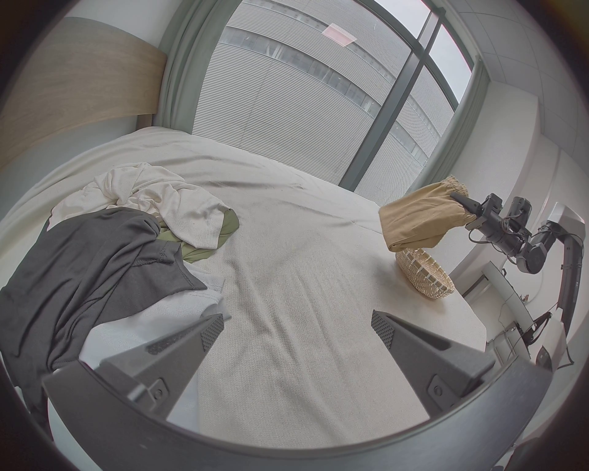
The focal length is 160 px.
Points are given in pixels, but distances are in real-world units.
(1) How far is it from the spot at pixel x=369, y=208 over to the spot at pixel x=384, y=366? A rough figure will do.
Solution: Around 109 cm, point to point.
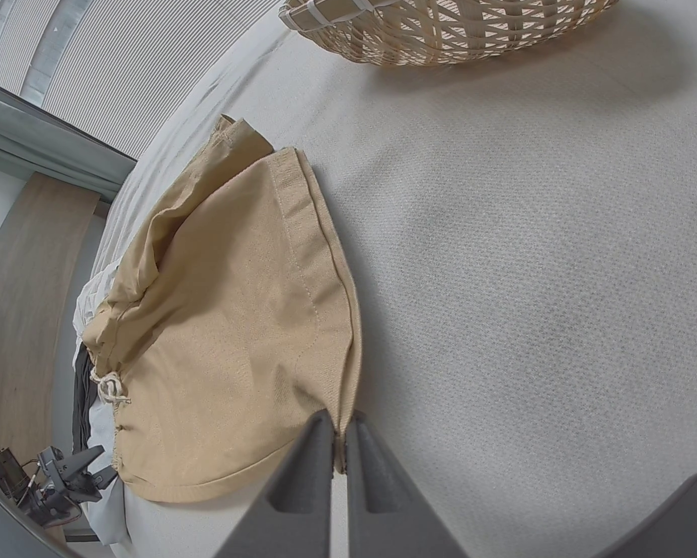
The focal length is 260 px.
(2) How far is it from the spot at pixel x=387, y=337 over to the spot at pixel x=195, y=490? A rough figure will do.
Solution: Around 18 cm, point to point.
